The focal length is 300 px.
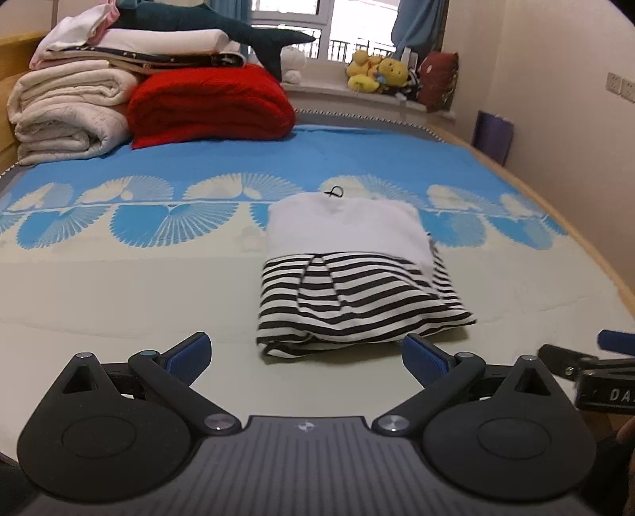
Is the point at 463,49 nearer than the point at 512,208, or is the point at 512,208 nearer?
the point at 512,208

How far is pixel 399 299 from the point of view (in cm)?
32.1

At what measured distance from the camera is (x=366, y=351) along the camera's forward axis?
334mm

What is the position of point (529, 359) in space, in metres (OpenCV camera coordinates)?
(0.075, 0.033, 0.077)

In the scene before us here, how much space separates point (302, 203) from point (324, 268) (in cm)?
14.1

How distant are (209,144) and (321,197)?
0.585 meters

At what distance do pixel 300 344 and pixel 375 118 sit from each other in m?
1.395

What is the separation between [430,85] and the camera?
1.289 meters

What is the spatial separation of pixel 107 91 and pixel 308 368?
3.446 feet

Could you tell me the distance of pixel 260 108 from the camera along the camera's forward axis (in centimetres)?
82.8

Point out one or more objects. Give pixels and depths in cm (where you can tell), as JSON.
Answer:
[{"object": "red blanket", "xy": [210, 103], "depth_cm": 77.8}, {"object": "wall", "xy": [575, 139]}, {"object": "plush shark", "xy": [222, 28], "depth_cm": 77.3}, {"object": "small garment", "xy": [353, 270], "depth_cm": 34.1}]

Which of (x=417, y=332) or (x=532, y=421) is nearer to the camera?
(x=532, y=421)

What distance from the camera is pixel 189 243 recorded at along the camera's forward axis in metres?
0.459

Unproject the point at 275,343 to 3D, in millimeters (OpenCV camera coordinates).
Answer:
(-39, 84, 303)

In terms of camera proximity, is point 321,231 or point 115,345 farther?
point 321,231

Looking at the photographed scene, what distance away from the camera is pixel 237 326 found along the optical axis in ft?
1.142

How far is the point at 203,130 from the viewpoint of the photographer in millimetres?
845

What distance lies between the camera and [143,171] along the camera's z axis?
0.666 meters
